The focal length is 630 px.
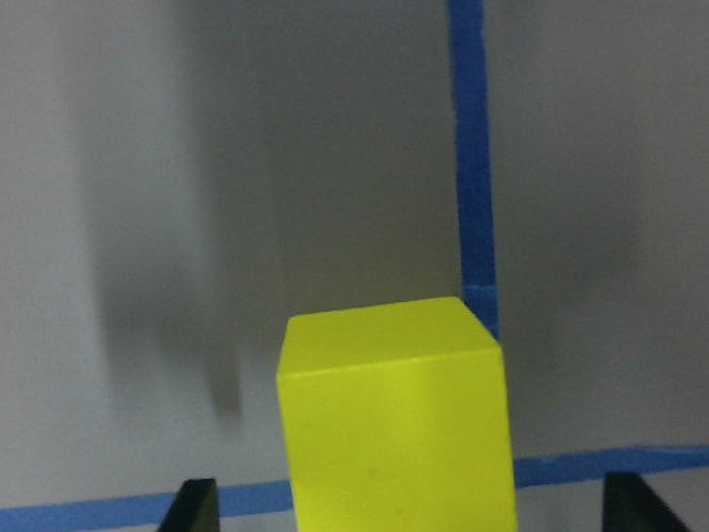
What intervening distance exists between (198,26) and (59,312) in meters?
0.089

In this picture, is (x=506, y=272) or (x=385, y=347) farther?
(x=506, y=272)

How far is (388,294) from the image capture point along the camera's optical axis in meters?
0.185

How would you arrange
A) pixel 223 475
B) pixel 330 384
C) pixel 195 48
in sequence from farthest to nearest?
pixel 223 475 > pixel 195 48 > pixel 330 384

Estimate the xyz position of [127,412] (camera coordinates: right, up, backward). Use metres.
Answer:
(-0.067, -0.044, -0.187)

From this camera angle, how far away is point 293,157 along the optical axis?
17.6 cm

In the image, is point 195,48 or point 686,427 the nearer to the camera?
point 195,48

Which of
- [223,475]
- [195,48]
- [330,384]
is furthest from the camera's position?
[223,475]

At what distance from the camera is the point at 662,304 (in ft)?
0.620

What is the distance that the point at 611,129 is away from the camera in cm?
17.9

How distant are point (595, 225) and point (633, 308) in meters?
0.028

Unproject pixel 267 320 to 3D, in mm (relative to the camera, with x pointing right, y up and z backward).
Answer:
(-25, -16, -184)

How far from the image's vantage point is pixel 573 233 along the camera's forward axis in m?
0.184

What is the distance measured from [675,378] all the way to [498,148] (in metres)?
0.090

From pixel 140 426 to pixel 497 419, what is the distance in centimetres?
10.8

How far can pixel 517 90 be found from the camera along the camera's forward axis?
0.176 meters

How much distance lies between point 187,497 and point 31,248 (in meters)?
0.088

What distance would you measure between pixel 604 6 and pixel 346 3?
71 mm

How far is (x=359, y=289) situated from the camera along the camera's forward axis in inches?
7.24

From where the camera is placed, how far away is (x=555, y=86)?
0.176m

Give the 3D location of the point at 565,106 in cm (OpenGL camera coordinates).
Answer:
(5.9, 4.5, -17.7)

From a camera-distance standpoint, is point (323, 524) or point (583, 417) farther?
point (583, 417)

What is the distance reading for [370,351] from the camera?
145 mm
